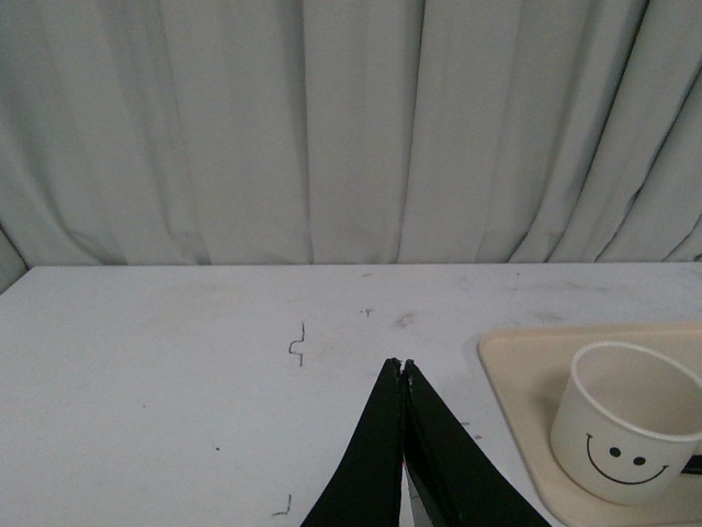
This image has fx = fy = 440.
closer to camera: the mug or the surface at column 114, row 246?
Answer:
The mug
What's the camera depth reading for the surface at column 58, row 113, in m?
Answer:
Approx. 0.482 meters
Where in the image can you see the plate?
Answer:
column 521, row 379
